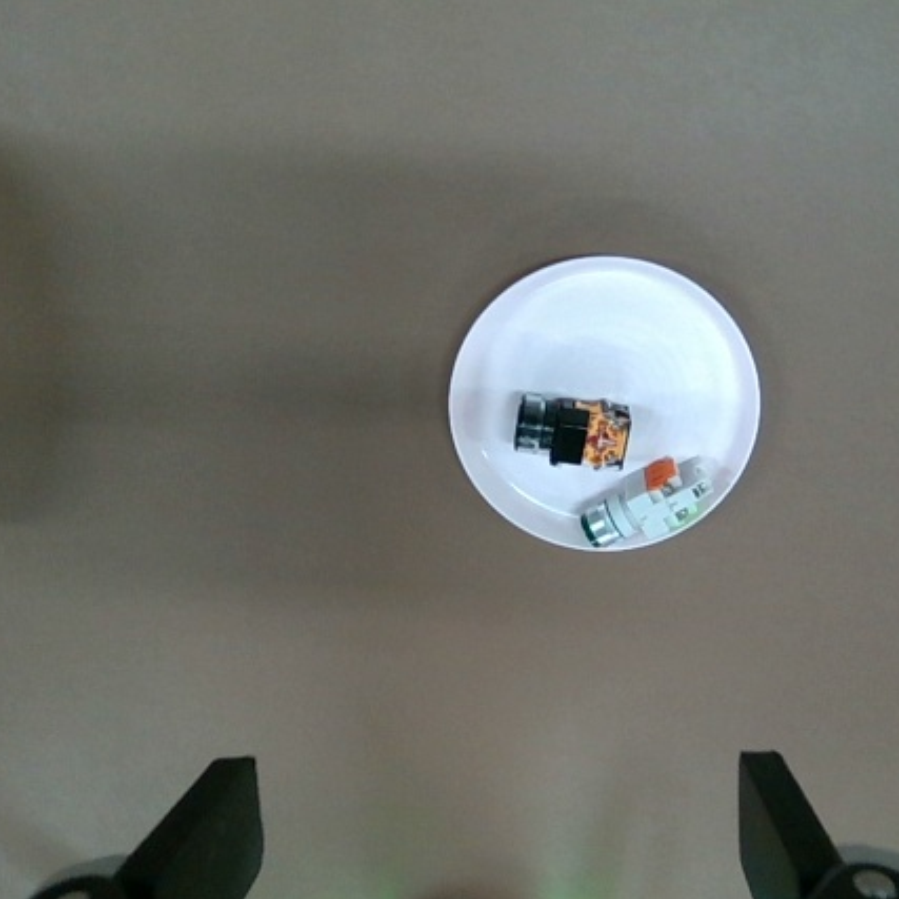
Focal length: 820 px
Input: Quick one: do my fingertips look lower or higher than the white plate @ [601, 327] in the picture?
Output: lower
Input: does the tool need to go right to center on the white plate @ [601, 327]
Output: yes
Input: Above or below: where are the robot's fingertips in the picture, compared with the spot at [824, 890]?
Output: above
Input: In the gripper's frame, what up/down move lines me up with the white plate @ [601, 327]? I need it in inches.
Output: up by 4.3 in
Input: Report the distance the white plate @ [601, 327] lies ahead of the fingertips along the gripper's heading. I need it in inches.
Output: approx. 13.1 in
